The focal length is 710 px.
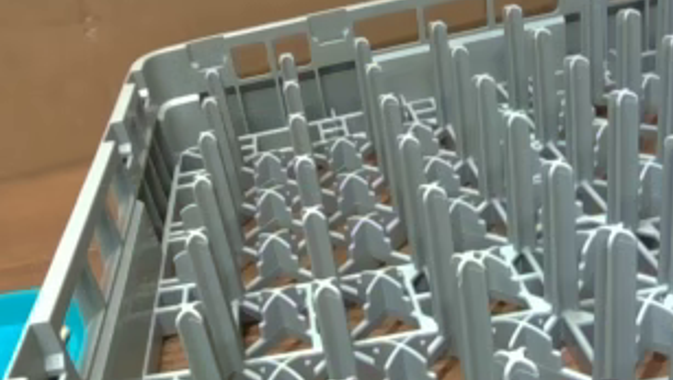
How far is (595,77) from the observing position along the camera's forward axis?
512 millimetres

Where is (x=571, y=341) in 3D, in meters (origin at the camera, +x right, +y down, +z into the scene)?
(0.103, 0.067, 0.339)

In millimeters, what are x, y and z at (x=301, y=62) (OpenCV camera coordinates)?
(-29, -99, 552)

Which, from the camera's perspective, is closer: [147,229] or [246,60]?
[147,229]

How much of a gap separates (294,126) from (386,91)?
0.263ft

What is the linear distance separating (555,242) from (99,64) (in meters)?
0.409

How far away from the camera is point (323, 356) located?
0.347 metres

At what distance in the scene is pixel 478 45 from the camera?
51.7cm

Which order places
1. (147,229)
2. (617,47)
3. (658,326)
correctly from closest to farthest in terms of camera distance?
(658,326), (147,229), (617,47)

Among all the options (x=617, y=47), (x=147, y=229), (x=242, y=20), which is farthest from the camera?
(x=242, y=20)

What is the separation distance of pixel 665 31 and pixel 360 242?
29.4cm

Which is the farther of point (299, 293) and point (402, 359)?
point (299, 293)

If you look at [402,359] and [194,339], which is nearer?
[194,339]

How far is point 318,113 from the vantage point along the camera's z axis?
560mm

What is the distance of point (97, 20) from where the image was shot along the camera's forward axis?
0.564m

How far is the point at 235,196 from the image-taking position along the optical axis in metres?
0.476

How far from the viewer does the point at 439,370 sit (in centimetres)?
33.9

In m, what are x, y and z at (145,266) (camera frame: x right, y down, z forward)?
(-0.109, 0.044, 0.395)

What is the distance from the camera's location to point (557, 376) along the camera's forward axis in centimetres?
31.9

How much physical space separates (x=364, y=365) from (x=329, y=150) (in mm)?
204

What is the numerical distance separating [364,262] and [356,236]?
16mm

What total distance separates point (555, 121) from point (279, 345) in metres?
0.250

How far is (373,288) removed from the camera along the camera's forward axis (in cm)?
37.0
